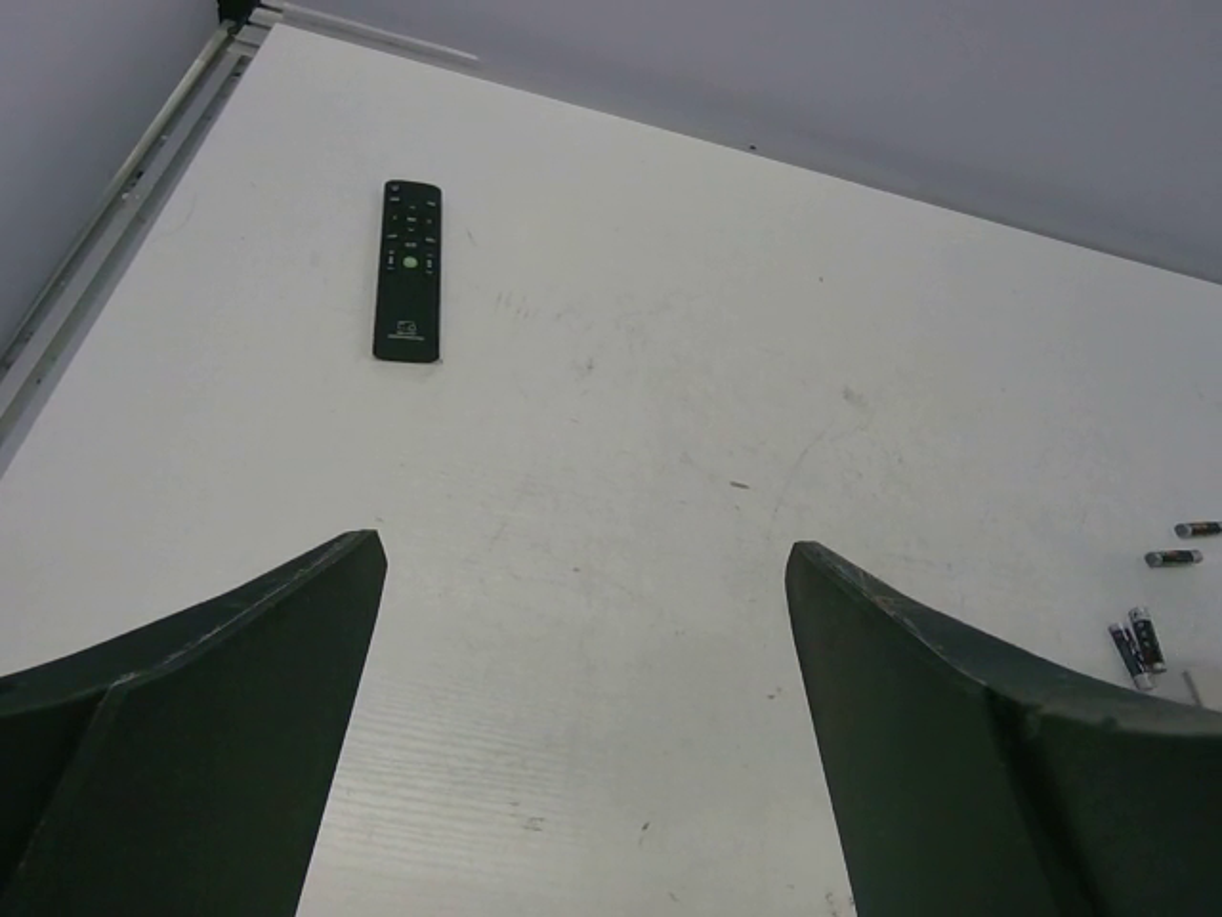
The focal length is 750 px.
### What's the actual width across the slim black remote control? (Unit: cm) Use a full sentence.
The slim black remote control is approximately 3.8 centimeters in width.

